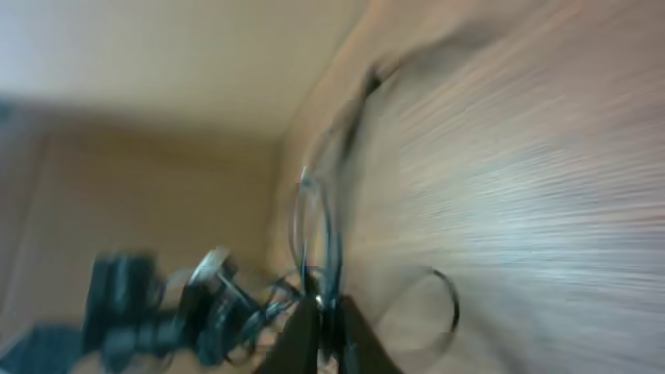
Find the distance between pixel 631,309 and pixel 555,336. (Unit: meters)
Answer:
approximately 0.041m
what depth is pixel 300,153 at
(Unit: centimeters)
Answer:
approximately 78.2cm
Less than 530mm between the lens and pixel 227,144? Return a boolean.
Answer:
false
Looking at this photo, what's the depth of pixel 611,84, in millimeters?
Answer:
approximately 175mm
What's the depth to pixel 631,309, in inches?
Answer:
approximately 6.0in
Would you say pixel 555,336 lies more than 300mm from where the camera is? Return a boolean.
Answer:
false
